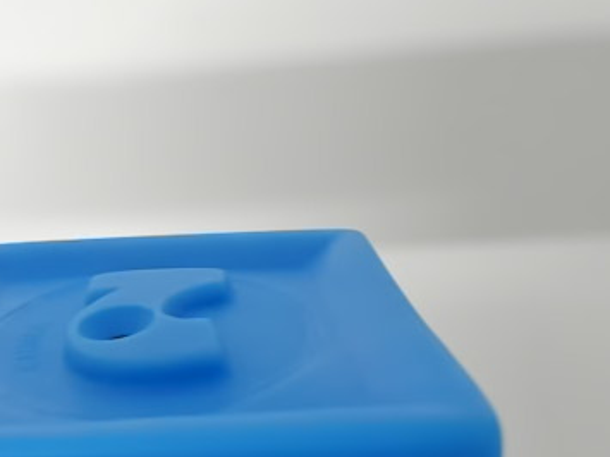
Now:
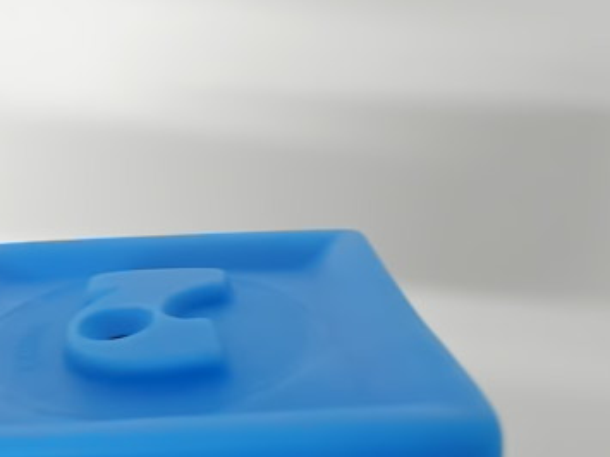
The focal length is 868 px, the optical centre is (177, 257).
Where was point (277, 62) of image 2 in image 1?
[87, 110]
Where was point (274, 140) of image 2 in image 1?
[102, 187]
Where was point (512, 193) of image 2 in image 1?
[359, 198]
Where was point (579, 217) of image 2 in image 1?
[434, 210]
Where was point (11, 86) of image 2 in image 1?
out of view
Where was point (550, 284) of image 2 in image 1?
[420, 283]
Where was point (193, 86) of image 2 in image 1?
[8, 149]
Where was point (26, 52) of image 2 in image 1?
out of view
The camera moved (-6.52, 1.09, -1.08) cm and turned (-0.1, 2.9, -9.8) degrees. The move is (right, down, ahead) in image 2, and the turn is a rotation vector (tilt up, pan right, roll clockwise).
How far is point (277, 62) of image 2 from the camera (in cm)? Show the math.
Match in image 1: (87, 110)
Lens distortion: small
Without the rotation = (87, 110) rotated by (0.1, -2.9, 9.8) degrees = (69, 91)
Disparity in x = 69 - 277 = -208 px
Pixels from centre = 69 - 177 = -108 px
Depth = (focal length × move right - pixels from centre × move ahead) / disparity = (868 × (-6.52) - (-108) × (-1.08)) / (-208) = (-5659.36 - 116.64) / (-208) = -5776 / (-208) = 27.8 cm
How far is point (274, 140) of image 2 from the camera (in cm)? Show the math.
Match in image 1: (102, 187)
Lens distortion: small
Without the rotation = (102, 187) rotated by (0.1, -2.9, 9.8) degrees = (71, 170)
Disparity in x = 71 - 274 = -203 px
Pixels from centre = 71 - 177 = -106 px
Depth = (focal length × move right - pixels from centre × move ahead) / disparity = (868 × (-6.52) - (-106) × (-1.08)) / (-203) = (-5659.36 - 114.48) / (-203) = -5773.84 / (-203) = 28.4 cm
